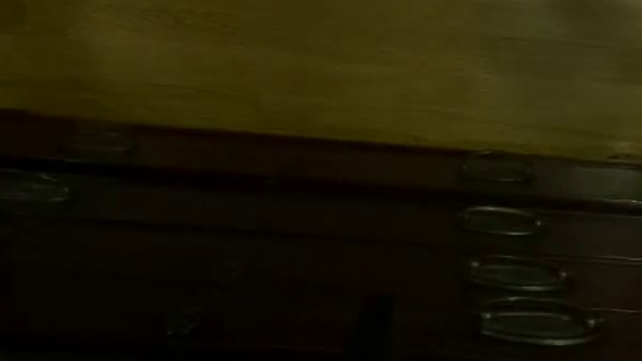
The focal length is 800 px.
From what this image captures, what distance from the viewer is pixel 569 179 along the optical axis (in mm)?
1033

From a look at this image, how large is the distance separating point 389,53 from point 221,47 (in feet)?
0.871

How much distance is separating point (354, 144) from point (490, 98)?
9.89 inches

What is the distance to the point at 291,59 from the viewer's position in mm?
1312

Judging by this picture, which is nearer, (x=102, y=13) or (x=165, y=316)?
(x=165, y=316)

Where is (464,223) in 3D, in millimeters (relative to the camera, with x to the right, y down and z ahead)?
(159, 48, 870)

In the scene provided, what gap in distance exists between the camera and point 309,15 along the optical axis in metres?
1.290

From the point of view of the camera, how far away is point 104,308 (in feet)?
2.181

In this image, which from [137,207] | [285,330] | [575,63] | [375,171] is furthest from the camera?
[575,63]

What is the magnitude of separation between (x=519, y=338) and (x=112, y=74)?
3.141 ft

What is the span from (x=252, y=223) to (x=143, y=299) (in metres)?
0.207

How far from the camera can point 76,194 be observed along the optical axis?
946mm

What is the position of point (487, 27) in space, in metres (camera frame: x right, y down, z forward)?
(0.263, -0.243, 1.249)

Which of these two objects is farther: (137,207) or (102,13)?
(102,13)

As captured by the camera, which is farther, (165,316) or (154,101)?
(154,101)

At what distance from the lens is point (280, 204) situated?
3.033 ft

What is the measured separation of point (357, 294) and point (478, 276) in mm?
116

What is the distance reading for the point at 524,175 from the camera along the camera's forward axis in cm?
104.6

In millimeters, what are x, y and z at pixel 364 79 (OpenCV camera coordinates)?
(73, -162, 1301)

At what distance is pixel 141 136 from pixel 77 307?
0.576 meters

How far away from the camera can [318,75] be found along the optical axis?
1312mm

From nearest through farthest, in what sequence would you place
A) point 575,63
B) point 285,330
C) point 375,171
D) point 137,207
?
point 285,330, point 137,207, point 375,171, point 575,63

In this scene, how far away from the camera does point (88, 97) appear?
138.2 cm
